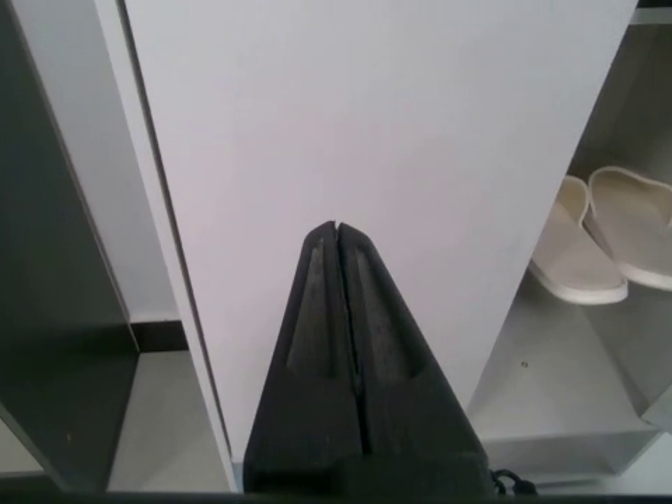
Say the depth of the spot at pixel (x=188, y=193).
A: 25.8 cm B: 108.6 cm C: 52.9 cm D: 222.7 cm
A: 25.8 cm
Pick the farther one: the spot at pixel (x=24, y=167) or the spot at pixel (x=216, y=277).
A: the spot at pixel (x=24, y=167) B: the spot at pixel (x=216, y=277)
A: the spot at pixel (x=24, y=167)
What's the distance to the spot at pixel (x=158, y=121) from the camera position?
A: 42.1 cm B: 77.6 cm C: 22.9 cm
C: 22.9 cm
